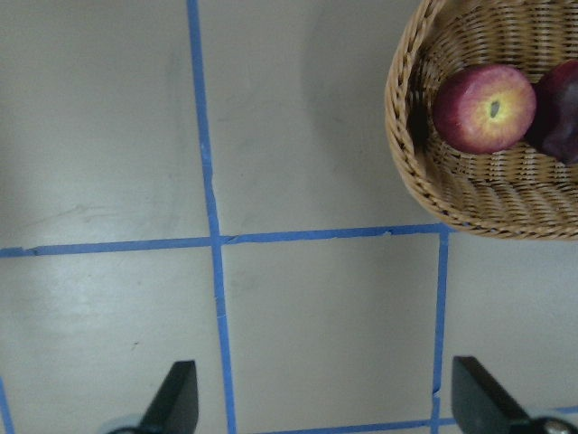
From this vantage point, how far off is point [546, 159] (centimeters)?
41.4

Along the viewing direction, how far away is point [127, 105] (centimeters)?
38.8

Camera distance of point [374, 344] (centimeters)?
46.3

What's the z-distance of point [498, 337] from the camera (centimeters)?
47.1

